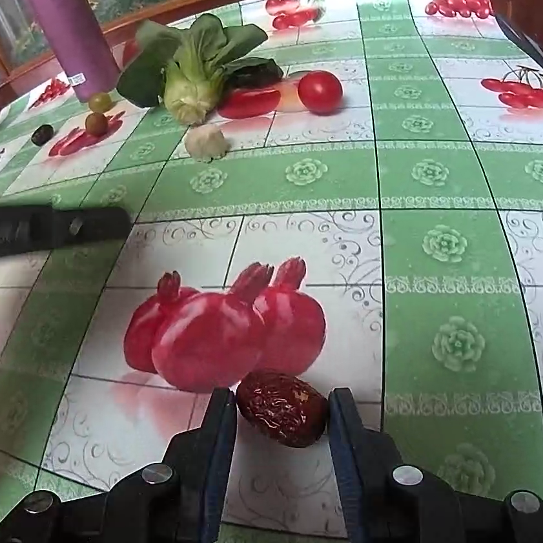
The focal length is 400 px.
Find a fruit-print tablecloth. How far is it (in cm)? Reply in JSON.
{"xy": [448, 176], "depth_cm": 18.5}
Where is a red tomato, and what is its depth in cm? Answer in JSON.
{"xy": [320, 92], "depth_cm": 23.0}
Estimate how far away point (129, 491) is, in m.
0.067
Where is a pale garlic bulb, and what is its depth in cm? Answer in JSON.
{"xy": [206, 142], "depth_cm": 24.0}
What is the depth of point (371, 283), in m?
0.157
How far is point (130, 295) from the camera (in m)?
0.183
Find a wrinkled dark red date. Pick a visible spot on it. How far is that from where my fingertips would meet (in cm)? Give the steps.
Where the fingertips would meet: at (279, 405), depth ≈ 12.9 cm
Wrinkled dark red date: at (281, 409), depth ≈ 11.9 cm
Forward = object depth − fingertip depth = 11.9 − 12.9 = -1.0 cm
Right of the fingertips ≈ 0.1 cm
Down from the fingertips ≈ -0.2 cm
Total distance = √(forward² + right² + down²) = √((-1.0)² + 0.1² + (-0.2)²) = 1.0 cm
